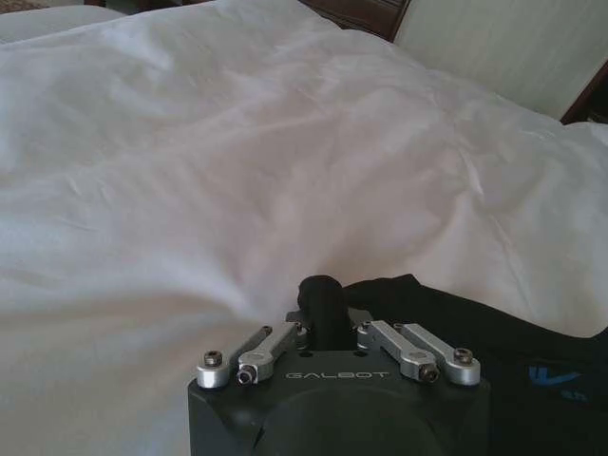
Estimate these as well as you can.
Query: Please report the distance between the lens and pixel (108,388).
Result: 14.6 cm or so.
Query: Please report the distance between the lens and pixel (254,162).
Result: 30.9 cm or so.
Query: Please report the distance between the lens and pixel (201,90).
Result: 39.7 cm or so.
